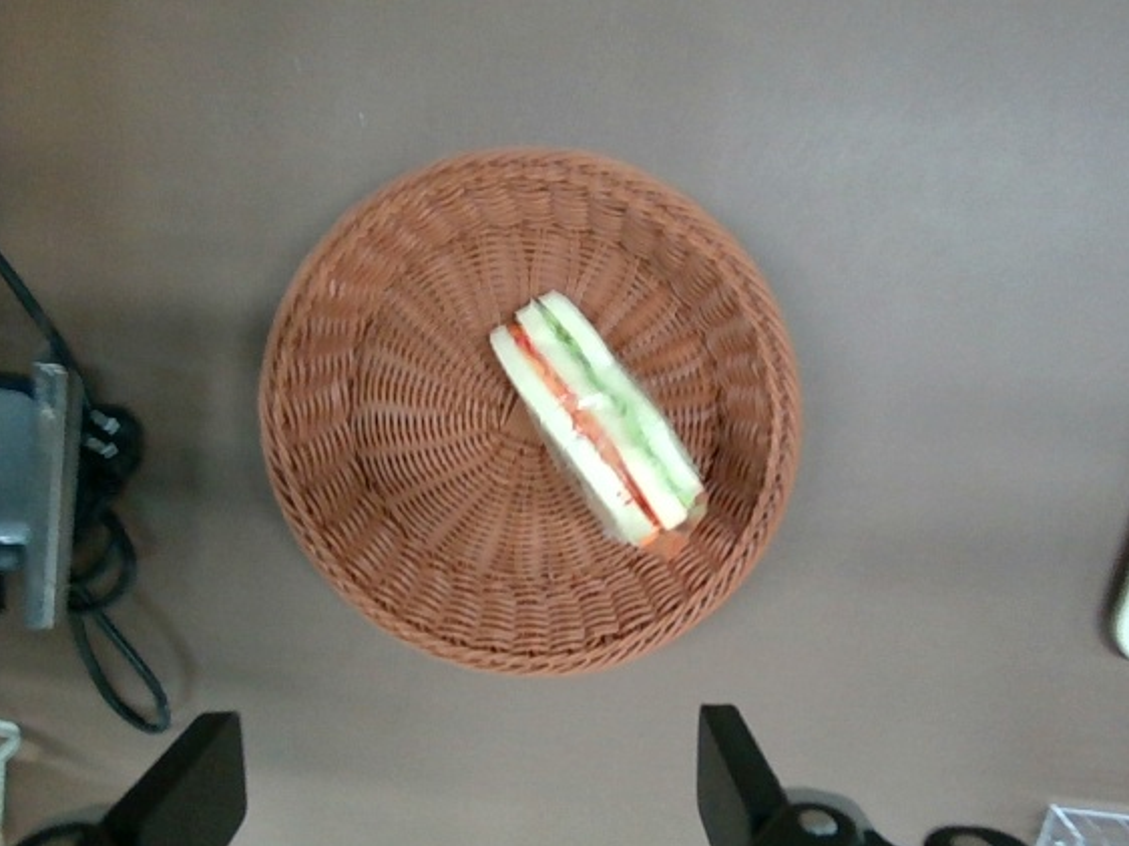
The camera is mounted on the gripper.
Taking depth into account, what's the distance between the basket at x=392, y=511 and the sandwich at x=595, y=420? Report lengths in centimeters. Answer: That's roughly 16.8 cm.
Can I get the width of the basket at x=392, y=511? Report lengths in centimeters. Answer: About 29.0 cm, judging by the image.
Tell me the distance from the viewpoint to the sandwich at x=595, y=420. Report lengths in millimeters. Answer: Roughly 379 mm.
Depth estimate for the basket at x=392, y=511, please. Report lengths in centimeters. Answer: It's about 48.2 cm away.
